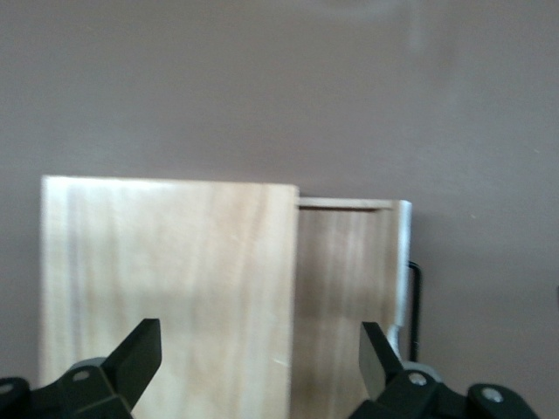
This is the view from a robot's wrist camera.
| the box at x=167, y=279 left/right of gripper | left |
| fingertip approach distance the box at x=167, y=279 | 18.0cm |
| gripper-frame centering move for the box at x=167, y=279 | left 10.8cm, down 2.2cm |
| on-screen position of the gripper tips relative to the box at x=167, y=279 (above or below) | below |
